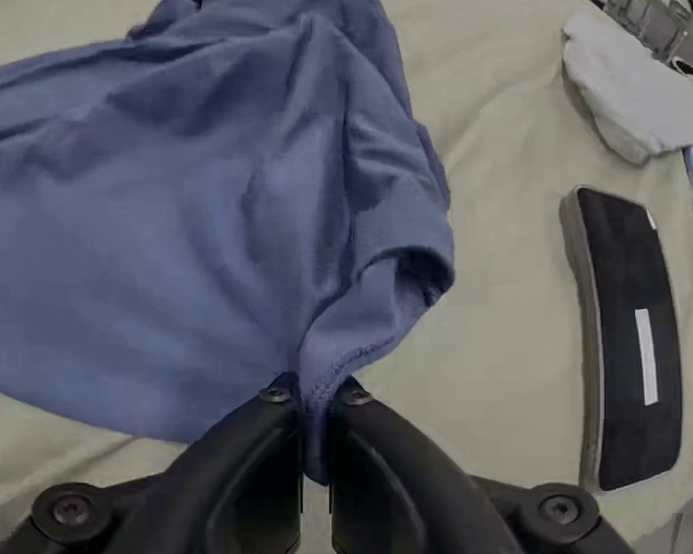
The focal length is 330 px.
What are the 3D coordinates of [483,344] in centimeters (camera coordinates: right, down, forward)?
(5.9, 3.0, 13.7)

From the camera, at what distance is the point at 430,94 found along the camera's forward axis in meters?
0.192

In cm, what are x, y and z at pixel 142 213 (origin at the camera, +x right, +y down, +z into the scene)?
(-9.2, -2.7, 13.0)

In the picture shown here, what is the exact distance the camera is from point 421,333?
138 millimetres

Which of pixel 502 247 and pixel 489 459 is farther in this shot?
pixel 502 247

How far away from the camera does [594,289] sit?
0.141 meters

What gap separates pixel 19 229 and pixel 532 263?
0.869 feet

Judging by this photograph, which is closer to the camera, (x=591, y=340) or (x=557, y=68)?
(x=591, y=340)

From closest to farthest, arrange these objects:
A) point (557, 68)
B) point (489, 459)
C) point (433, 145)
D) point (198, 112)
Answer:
point (489, 459), point (198, 112), point (433, 145), point (557, 68)

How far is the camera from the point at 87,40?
0.642 feet

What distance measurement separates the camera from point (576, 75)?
8.13 inches

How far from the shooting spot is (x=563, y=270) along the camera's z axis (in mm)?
153

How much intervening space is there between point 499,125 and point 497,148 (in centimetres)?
2.3

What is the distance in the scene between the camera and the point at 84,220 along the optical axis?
0.124 m

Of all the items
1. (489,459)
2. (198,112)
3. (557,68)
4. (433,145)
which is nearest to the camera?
(489,459)

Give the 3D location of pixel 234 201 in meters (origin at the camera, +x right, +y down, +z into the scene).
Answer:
(-0.049, -0.032, 0.137)

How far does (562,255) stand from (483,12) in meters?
0.298

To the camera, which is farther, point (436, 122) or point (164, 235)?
point (436, 122)

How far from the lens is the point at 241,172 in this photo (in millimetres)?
143

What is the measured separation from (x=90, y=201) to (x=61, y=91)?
0.110 metres

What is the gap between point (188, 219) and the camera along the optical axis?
0.436 ft

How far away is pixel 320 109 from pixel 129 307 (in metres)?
0.128

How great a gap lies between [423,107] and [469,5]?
0.749ft
